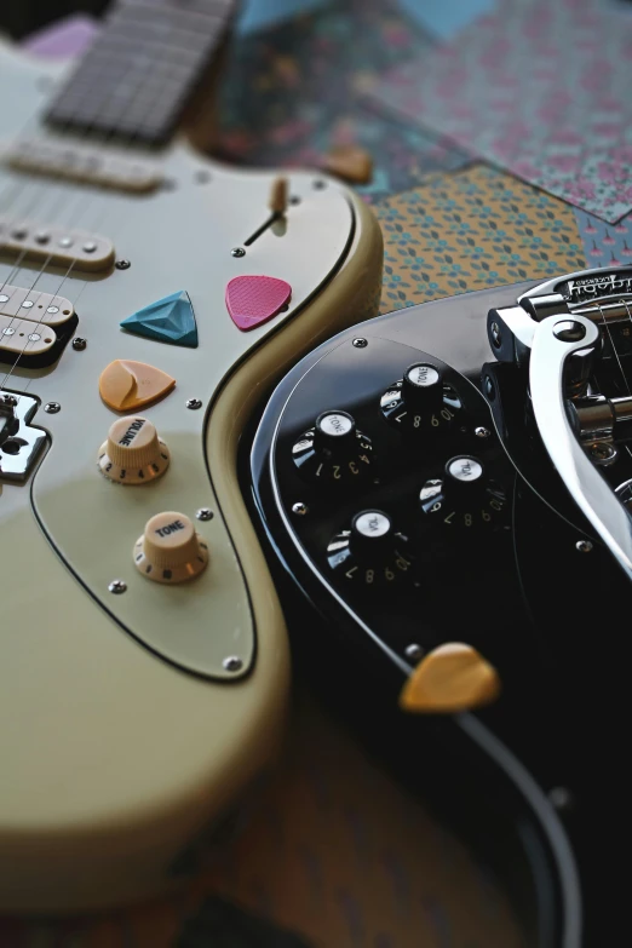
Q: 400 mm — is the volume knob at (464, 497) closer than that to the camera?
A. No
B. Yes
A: A. No
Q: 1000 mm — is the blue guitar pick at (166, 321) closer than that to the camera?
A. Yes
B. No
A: A. Yes
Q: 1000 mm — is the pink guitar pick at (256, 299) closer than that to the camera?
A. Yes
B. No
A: A. Yes
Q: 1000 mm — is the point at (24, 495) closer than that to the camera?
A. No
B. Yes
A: B. Yes
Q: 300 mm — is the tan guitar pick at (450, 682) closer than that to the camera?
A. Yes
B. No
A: B. No
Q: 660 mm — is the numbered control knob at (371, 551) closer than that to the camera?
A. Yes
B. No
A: A. Yes
